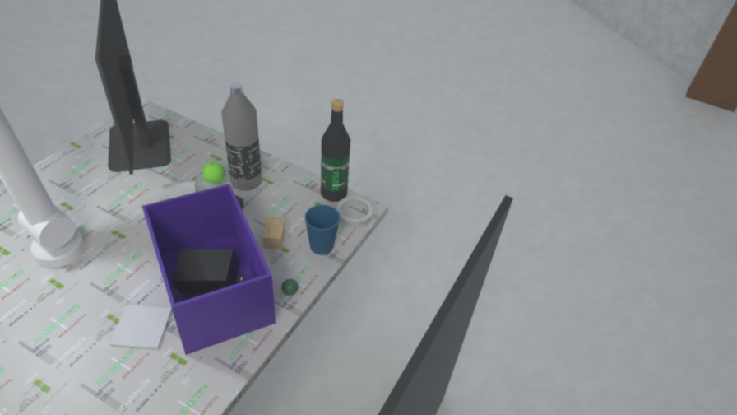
I need to know which is nearer the camera, the monitor at column 127, row 100 or point column 255, row 311. Reply in plain English.
Between the monitor at column 127, row 100 and point column 255, row 311, the lens is nearest to point column 255, row 311.
For this image, determine the depth of the bottle at column 335, row 156. Reply in plain English.
The distance from the camera to the bottle at column 335, row 156 is 4.7 feet.
Calculate the distance from the block at column 274, row 233 to the tile at column 141, row 327. Reply in plain English.
Going straight from the block at column 274, row 233 to the tile at column 141, row 327 covers 1.2 feet.
What's the depth to point column 231, row 98? Reply in plain English.
The depth at point column 231, row 98 is 4.5 feet.
point column 90, row 356 vs the block at column 274, row 233, which is further away
Reply in plain English.
Comparing point column 90, row 356 with the block at column 274, row 233, the object at greater depth is the block at column 274, row 233.
For this image, determine the depth of the tile at column 141, row 327. Reply in plain English.
The depth of the tile at column 141, row 327 is 4.0 feet.
Is it point column 64, row 217 or point column 391, row 177 that's farther from the camera? Reply in plain English.
Seen from the camera, of point column 64, row 217 and point column 391, row 177 the further one is point column 391, row 177.
